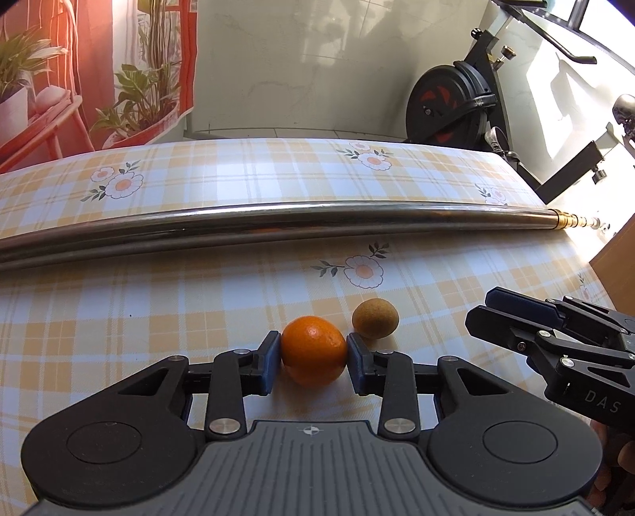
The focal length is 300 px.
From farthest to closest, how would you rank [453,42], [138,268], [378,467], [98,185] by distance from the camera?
1. [453,42]
2. [98,185]
3. [138,268]
4. [378,467]

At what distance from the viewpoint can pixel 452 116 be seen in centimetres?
91.6

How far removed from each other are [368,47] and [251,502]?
1.434 metres

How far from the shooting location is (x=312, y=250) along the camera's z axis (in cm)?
22.1

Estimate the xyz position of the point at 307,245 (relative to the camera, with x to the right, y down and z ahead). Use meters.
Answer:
(-0.004, -0.018, 0.223)

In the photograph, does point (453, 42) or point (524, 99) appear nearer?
point (524, 99)

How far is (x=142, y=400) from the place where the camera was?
0.062m

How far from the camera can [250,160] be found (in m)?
0.281

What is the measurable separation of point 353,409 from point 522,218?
292mm

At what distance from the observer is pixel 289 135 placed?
4.103 feet

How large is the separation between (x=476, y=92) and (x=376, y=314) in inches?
41.92

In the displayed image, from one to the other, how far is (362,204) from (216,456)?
0.199 meters

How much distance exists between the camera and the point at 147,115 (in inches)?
27.23

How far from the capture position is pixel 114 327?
0.506 feet

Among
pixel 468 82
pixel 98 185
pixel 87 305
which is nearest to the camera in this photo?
pixel 87 305

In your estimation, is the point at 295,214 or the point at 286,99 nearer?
the point at 295,214

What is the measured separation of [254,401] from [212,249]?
0.109 meters

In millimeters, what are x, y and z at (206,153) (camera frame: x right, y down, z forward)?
(-110, -120, 279)

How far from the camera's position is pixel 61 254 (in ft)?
0.519

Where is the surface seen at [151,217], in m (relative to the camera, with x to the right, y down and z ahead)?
(-0.107, -0.034, 0.175)

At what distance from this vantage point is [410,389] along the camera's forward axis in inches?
2.93

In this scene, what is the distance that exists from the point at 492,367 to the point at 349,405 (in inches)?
4.68

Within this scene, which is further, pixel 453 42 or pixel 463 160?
pixel 453 42
